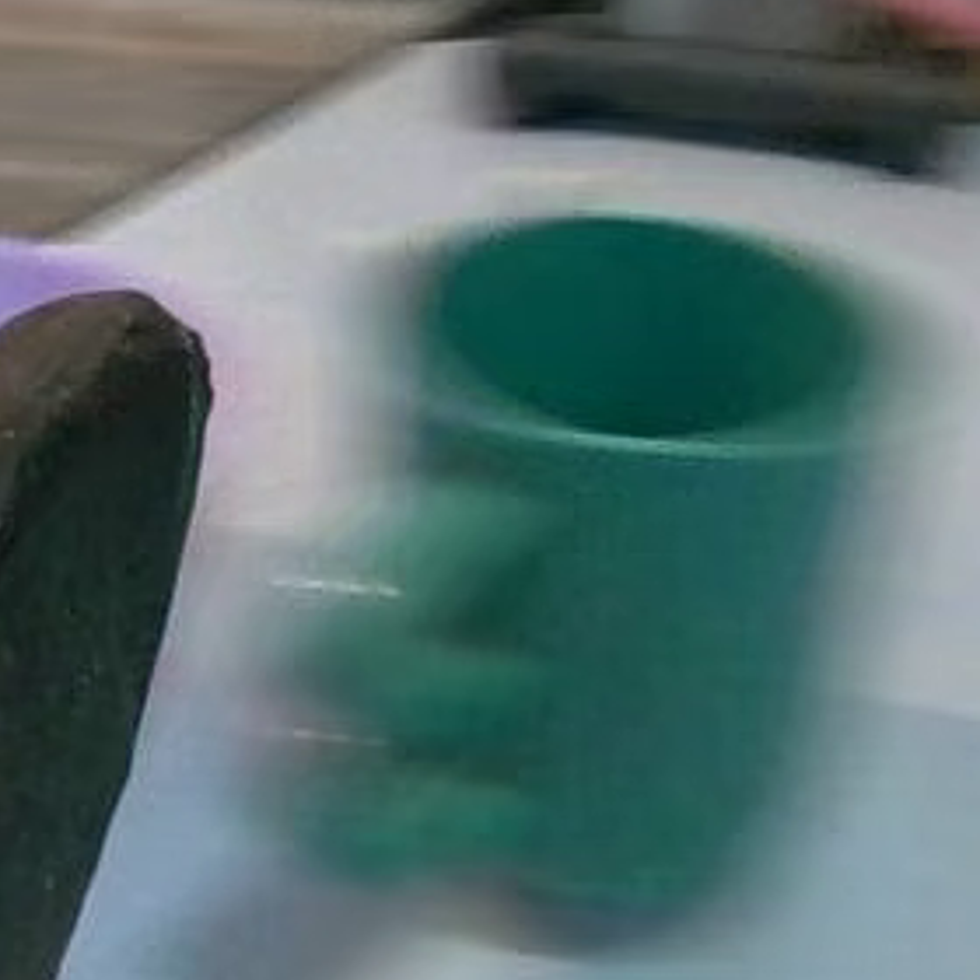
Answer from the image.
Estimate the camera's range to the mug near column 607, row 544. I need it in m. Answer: 0.183 m
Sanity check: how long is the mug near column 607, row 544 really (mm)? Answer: 111 mm
